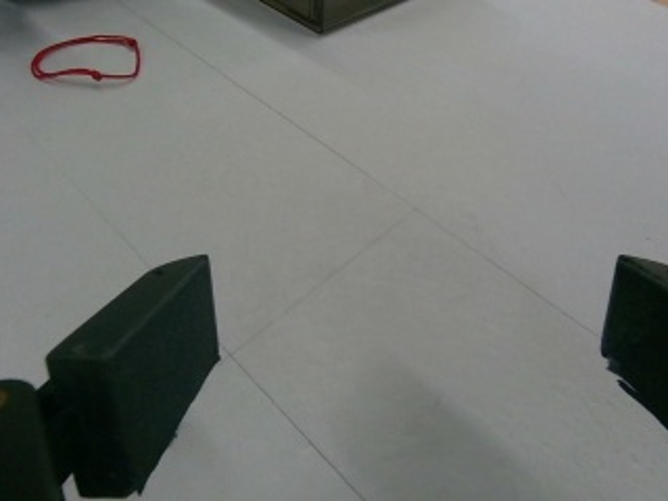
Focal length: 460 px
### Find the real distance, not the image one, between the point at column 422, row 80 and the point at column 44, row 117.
They're about 18 centimetres apart.

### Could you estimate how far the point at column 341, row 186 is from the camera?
Approximately 19 centimetres.

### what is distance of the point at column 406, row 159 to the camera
Somewhere near 20 centimetres.

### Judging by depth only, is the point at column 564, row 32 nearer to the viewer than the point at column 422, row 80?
No

